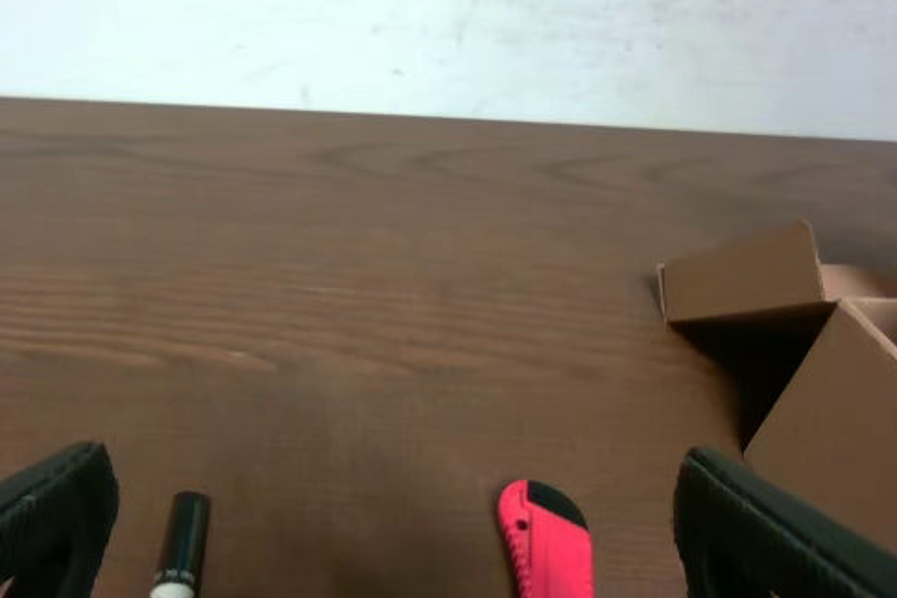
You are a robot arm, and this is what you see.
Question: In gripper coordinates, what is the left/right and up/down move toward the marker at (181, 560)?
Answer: Left 7.7 cm / down 12.6 cm.

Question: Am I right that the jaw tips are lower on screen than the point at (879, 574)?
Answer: No.

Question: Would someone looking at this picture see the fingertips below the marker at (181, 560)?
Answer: No.

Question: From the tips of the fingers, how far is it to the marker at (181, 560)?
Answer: ~16.9 cm.

